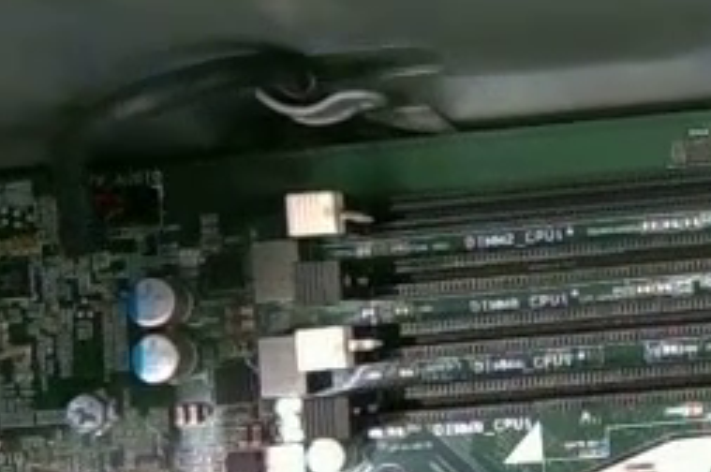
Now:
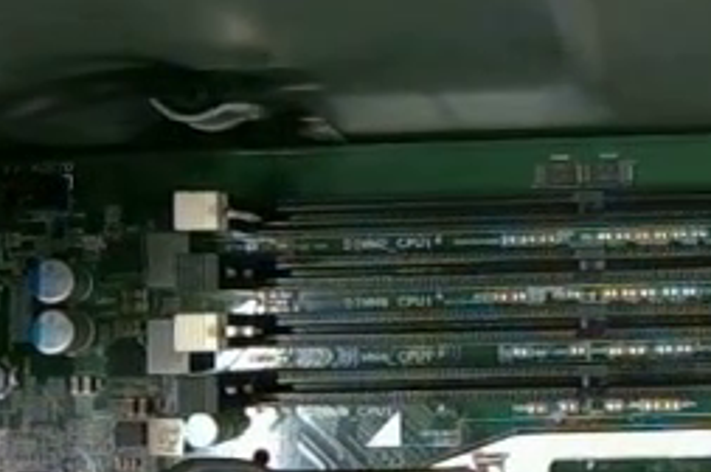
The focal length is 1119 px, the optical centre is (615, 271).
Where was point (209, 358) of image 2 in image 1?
[327, 376]
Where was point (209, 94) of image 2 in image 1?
[320, 82]
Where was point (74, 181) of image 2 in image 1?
[164, 191]
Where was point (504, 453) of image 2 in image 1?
[658, 462]
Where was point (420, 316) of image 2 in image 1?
[555, 316]
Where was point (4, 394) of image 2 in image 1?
[103, 430]
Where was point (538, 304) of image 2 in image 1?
[685, 295]
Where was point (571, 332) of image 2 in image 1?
out of view
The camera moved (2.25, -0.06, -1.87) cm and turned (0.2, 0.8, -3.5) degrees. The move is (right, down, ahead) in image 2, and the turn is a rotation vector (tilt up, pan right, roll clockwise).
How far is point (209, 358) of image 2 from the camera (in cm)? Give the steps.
In image 1: (327, 376)
Lens distortion: small
Without the rotation = (327, 376) rotated by (-0.2, -0.8, 3.5) degrees = (304, 362)
Parallax in x = 304 - 209 = 95 px
Pixels from centre = 304 - 615 = -311 px
Depth = (focal length × move right - pixels from centre × move ahead) / parallax = (1119 × 2.25 - (-311) × (-1.87)) / 95 = (2517.75 - 581.57) / 95 = 1936.18 / 95 = 20.4 cm
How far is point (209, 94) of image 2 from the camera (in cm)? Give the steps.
In image 1: (320, 82)
Lens distortion: small
Without the rotation = (320, 82) rotated by (-0.2, -0.8, 3.5) degrees = (315, 67)
Parallax in x = 315 - 209 = 106 px
Pixels from centre = 315 - 615 = -300 px
Depth = (focal length × move right - pixels from centre × move ahead) / parallax = (1119 × 2.25 - (-300) × (-1.87)) / 106 = (2517.75 - 561) / 106 = 1956.75 / 106 = 18.5 cm
